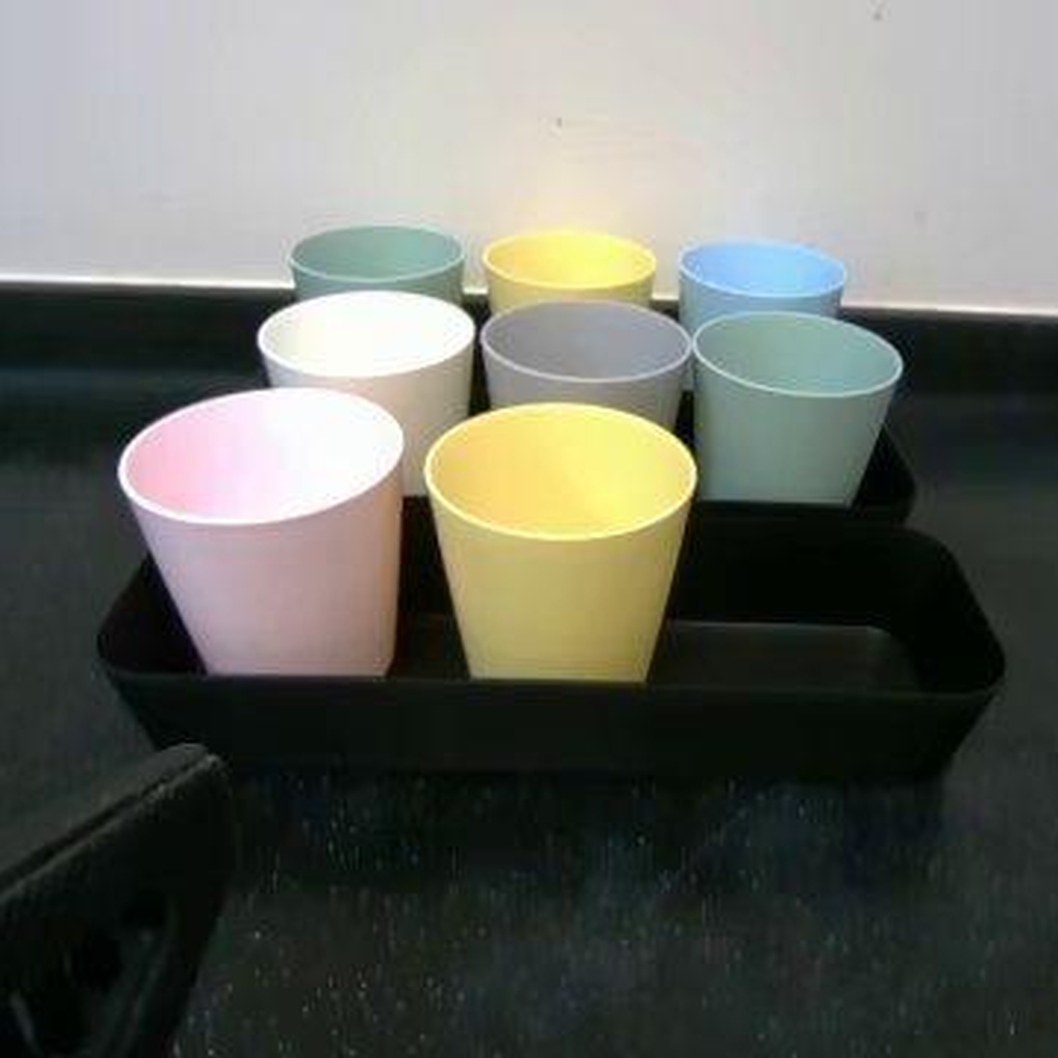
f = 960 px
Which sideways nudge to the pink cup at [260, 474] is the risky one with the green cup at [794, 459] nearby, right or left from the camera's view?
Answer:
right
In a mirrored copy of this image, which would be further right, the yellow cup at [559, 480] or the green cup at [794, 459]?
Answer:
the yellow cup
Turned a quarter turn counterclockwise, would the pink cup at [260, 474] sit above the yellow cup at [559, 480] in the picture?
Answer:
no
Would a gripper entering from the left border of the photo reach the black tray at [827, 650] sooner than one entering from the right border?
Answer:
no
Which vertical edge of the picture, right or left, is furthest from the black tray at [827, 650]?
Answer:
left
